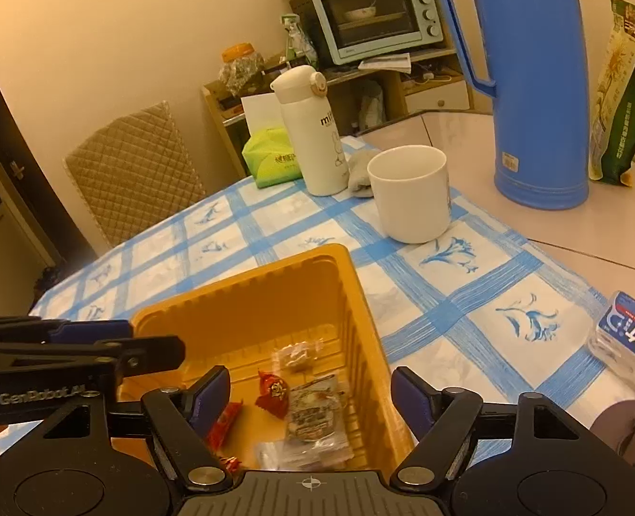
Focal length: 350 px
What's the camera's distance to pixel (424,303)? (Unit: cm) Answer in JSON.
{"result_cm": 31.2}
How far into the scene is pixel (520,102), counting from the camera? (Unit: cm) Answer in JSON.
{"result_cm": 31.7}
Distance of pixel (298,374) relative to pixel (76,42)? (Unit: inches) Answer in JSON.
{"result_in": 57.1}
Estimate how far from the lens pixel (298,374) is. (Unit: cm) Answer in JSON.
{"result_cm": 29.0}
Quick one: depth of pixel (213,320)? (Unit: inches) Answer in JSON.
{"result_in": 12.5}
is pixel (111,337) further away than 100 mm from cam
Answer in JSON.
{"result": true}
